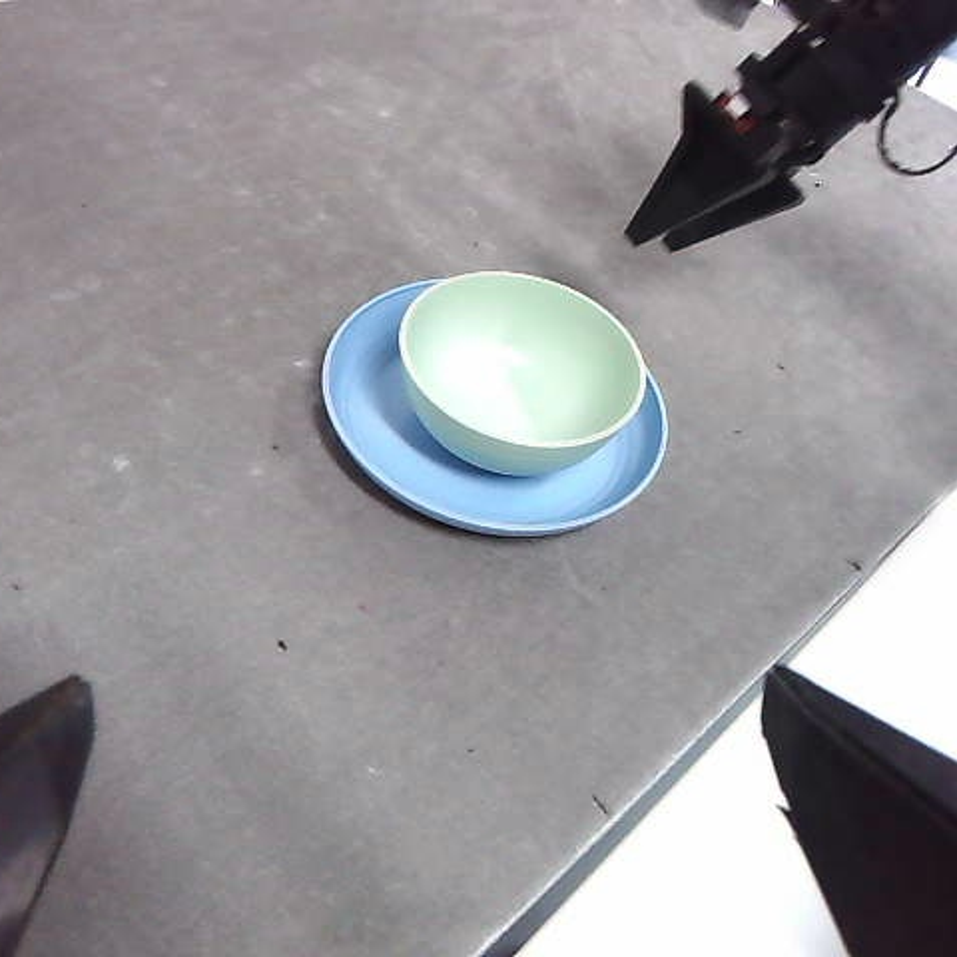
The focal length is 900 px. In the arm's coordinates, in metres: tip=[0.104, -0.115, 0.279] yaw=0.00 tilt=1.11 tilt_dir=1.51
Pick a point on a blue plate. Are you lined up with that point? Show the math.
Blue plate: pixel (383, 433)
Spot straight below the gripper: below the image
Offset right in the image ≈ 0.003 m
Offset up in the image ≈ 0.302 m
Image right, in the arm's axes = (cos(yaw), sin(yaw)) = (cos(0.00), sin(0.00)) = (1.000, 0.000)
Image up, in the arm's axes = (-sin(yaw), cos(yaw)) = (0.000, 1.000)
Move = offset right · image right + offset up · image up = 0.003 · (1.000, 0.000) + 0.302 · (0.000, 1.000) = (0.003, 0.302) m
Target = tip + move = (0.104, -0.115) + (0.003, 0.302) = (0.107, 0.187) m
Distance to move = √(0.003² + 0.302²) = 0.302 m
Lined up (within 0.02 m)? 0.302 ≥ 0.02, so no
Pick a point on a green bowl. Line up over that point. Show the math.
Green bowl: pixel (525, 373)
Spot straight below the gripper: below the image
Offset right in the image ≈ 0.088 m
Offset up in the image ≈ 0.360 m
Image right, in the arm's axes = (cos(yaw), sin(yaw)) = (cos(0.00), sin(0.00)) = (1.000, 0.000)
Image up, in the arm's axes = (-sin(yaw), cos(yaw)) = (0.000, 1.000)
Move = offset right · image right + offset up · image up = 0.088 · (1.000, 0.000) + 0.360 · (0.000, 1.000) = (0.088, 0.360) m
Target = tip + move = (0.104, -0.115) + (0.088, 0.360) = (0.192, 0.245) m
Distance to move = √(0.088² + 0.360²) = 0.371 m
Lined up to begin with (within 0.02 m)? 0.371 ≥ 0.02, so no
